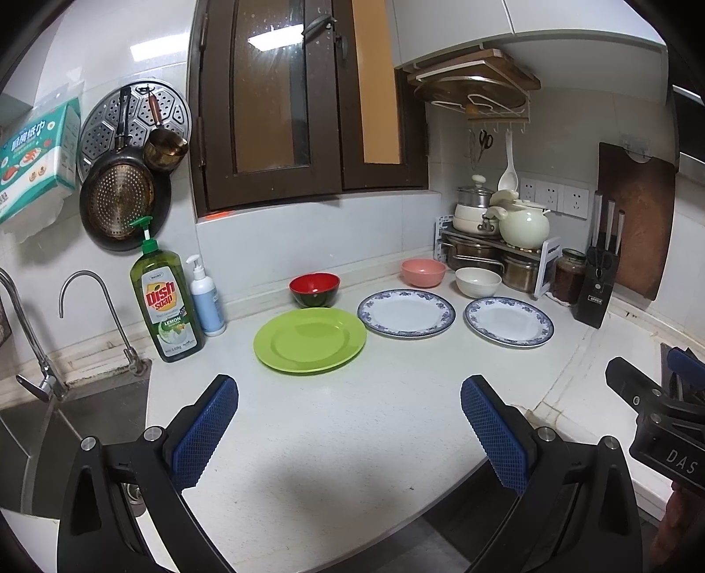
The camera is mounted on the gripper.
Going straight from the surface at (x=196, y=399) to the surface at (x=424, y=177) covers 37 inches.
Looking at the surface at (x=295, y=100) and the surface at (x=261, y=475), the camera sits closer to the surface at (x=261, y=475).
The distance from the camera to the surface at (x=453, y=408) is 14 inches.
